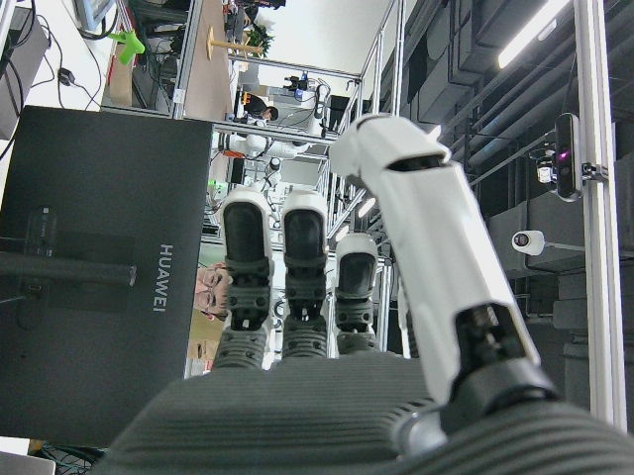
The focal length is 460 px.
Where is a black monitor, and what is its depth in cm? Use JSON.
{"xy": [106, 187], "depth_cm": 74.6}
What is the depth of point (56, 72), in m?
1.050
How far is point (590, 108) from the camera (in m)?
0.685
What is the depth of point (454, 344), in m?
0.089
